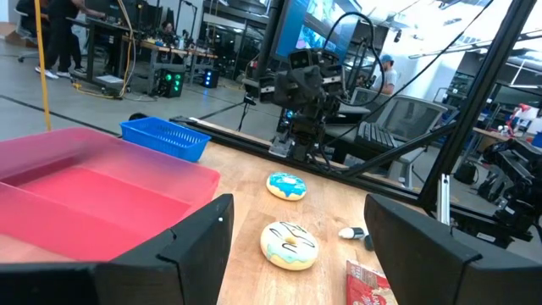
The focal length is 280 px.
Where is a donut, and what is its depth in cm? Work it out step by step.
Location: (289, 245)
Edge pixels: (263, 233), (315, 259)
Span in pixels = √((315 − 263)² + (259 − 233)²) = 58 px
Real span ≈ 7.9 cm
Depth = focal length × real span ÷ span in pixels = 280 × 7.9 ÷ 58 = 38.1 cm
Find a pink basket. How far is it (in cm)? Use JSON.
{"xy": [96, 191], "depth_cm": 40.3}
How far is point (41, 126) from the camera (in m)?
2.456
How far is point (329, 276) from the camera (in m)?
0.372
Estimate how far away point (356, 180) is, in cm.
73.3
